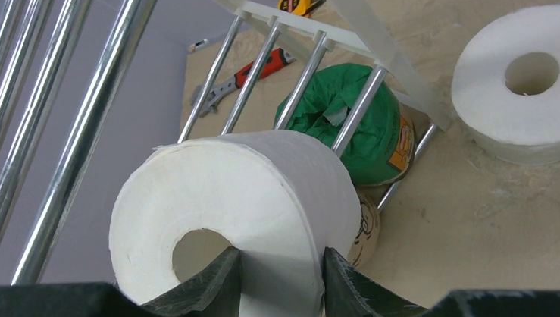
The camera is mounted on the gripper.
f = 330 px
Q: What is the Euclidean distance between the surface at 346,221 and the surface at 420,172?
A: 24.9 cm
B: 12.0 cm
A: A
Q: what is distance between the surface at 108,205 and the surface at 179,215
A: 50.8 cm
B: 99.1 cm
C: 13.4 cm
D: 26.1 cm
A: A
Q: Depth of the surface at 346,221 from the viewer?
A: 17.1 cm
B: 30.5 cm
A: A
